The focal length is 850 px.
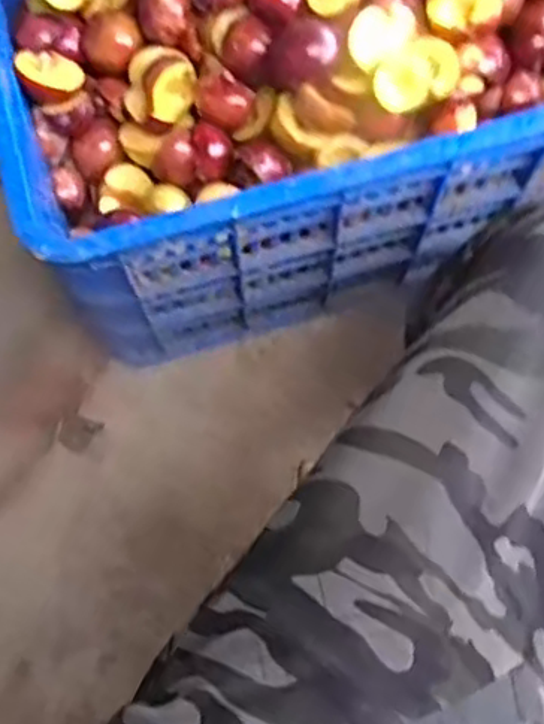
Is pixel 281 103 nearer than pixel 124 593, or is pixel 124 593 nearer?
pixel 281 103

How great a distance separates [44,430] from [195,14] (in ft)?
1.311

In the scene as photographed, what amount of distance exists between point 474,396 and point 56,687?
581 mm

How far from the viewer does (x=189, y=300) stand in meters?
0.735

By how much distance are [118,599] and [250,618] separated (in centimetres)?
45.3

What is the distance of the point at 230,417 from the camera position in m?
0.863

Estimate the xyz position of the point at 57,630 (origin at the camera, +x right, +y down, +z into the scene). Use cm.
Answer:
(-20.4, 25.7, 81.1)

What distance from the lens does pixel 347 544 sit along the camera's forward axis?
40.6 centimetres

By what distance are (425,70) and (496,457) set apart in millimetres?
382

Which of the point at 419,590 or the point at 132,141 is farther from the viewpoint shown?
the point at 132,141

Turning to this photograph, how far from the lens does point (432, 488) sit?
403 mm

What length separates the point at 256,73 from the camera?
701 mm

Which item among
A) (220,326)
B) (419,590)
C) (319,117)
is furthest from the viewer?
(220,326)

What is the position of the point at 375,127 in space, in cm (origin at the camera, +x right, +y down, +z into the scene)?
(8.7, -19.4, 71.0)

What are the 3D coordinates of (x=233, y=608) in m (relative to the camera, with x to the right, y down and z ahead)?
(-0.019, 0.125, 0.429)

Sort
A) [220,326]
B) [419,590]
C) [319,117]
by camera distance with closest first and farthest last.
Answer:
[419,590]
[319,117]
[220,326]

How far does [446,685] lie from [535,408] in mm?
151

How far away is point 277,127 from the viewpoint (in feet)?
2.327

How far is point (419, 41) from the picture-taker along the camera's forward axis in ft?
2.199

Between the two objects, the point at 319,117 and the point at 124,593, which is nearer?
the point at 319,117

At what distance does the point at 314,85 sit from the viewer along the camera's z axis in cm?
67.8

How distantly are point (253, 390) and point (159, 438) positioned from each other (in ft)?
0.346

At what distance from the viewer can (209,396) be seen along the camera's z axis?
33.77 inches
